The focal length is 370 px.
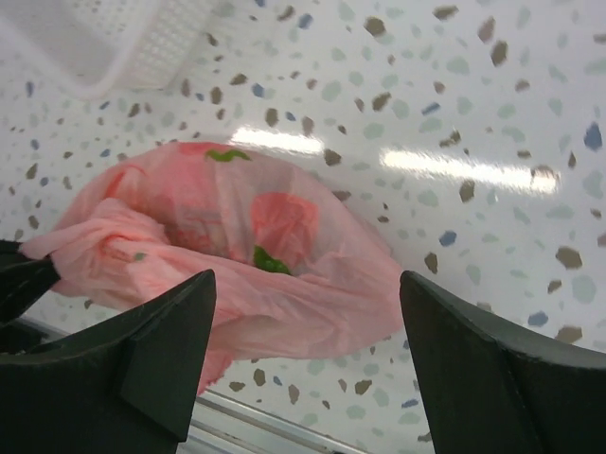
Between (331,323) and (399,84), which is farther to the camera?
(399,84)

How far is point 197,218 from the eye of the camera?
0.314 m

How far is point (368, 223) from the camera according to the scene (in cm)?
35.6

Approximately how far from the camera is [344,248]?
0.904ft

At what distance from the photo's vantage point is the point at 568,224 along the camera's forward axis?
12.01 inches

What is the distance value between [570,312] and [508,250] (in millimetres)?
70

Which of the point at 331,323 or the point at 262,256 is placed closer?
the point at 331,323

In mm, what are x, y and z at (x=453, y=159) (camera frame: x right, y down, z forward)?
(127, -65, 330)

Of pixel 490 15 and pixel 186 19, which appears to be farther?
pixel 186 19

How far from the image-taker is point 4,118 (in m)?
0.501

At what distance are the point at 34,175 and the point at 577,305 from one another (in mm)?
630

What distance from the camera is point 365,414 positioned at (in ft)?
1.196

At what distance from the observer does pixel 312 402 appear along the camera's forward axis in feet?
1.248

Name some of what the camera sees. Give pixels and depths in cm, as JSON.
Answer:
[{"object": "bag", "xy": [237, 246], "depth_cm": 29.4}, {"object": "fruit", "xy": [282, 222], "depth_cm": 28.8}]

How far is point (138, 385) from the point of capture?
89 mm

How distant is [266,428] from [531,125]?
391mm

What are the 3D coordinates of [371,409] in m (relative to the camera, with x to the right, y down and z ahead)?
(0.060, 0.173, 0.362)

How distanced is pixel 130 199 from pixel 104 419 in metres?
0.296
